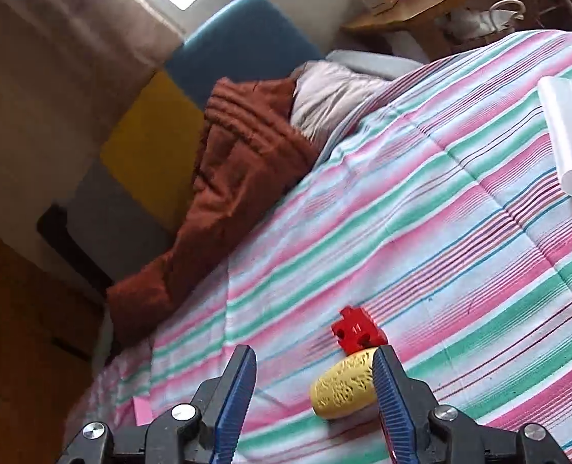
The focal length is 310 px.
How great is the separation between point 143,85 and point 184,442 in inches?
42.28

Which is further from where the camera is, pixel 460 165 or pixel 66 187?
pixel 66 187

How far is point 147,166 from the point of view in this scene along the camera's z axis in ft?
3.008

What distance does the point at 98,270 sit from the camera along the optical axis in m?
1.136

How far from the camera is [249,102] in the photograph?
54.2cm

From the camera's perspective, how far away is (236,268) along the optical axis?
1.420ft

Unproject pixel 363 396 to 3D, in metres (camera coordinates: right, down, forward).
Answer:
(0.049, 0.105, 0.176)

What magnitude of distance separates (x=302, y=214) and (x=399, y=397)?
1.067 ft

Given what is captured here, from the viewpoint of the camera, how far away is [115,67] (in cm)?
81.7

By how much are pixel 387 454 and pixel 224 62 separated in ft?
3.098

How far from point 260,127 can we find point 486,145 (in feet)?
1.148

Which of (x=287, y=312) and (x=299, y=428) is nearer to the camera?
(x=299, y=428)

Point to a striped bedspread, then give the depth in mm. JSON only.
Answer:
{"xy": [473, 229], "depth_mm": 216}

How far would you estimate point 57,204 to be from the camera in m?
1.127

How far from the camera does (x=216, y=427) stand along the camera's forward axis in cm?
6.7

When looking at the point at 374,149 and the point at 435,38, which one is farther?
the point at 435,38

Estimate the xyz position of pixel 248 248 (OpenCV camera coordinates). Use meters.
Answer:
(-0.053, 0.022, 0.441)

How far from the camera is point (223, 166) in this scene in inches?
20.25
